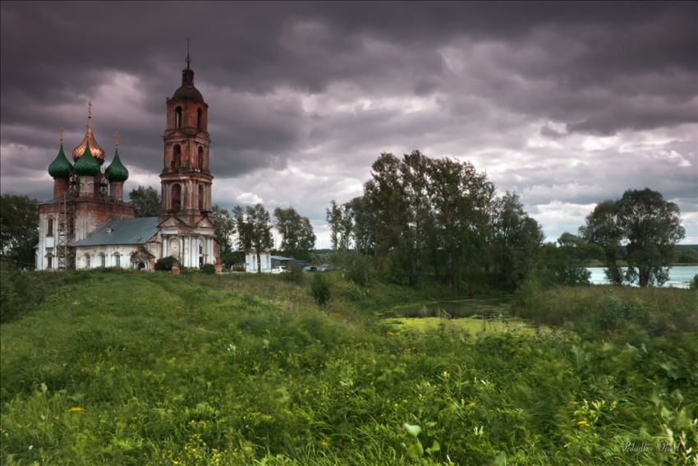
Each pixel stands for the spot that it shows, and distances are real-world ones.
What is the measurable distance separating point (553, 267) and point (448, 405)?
3412 centimetres

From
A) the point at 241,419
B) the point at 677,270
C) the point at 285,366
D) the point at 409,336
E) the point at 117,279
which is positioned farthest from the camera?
the point at 117,279

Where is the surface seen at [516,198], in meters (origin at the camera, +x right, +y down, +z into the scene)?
(16.50, -3.40, 43.28)

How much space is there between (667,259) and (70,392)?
96.2ft

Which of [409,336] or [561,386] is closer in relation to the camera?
[561,386]

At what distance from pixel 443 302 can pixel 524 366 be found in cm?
2929

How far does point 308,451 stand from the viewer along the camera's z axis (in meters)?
3.93

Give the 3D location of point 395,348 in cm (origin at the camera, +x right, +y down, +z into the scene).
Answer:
(78, 194, 736)

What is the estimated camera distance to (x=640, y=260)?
26.8 metres

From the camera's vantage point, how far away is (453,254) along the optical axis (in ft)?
126

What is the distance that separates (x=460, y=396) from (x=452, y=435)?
112cm

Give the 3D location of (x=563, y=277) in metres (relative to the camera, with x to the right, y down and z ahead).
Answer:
(16.15, 3.33, 32.97)

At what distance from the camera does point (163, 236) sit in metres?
40.7

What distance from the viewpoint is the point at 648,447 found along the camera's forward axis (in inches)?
122

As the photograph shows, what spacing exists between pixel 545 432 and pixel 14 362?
7.34m

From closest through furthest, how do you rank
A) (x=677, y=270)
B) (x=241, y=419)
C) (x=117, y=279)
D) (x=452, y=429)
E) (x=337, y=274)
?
(x=452, y=429) → (x=241, y=419) → (x=677, y=270) → (x=117, y=279) → (x=337, y=274)

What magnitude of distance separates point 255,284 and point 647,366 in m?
24.4

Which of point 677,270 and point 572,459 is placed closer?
point 572,459

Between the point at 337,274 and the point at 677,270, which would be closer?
the point at 677,270

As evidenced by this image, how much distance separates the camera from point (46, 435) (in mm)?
4793

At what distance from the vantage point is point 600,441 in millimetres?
3438

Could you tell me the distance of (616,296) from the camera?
1648 centimetres

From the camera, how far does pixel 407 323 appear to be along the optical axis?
17.6 m
